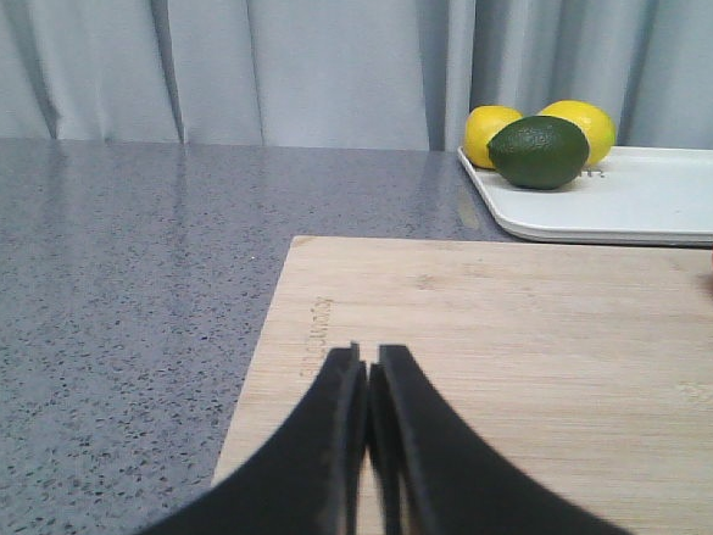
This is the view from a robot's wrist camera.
Is point (100, 430) further away from the camera than point (17, 40)?
[A] Yes
[B] No
[B] No

Point (614, 494) vs point (435, 329), which is nearer the lens?
[A] point (614, 494)
[B] point (435, 329)
[A] point (614, 494)

If I'm looking through this camera, how far away is point (666, 322)?
[A] 508 mm
[B] 294 mm
[B] 294 mm

Based on this photo, what's the distance between point (100, 430) and point (161, 138)?
[A] 324 mm
[B] 501 mm
[B] 501 mm

dist point (666, 322) to point (17, 40)?
[A] 305 mm
[B] 665 mm
[B] 665 mm

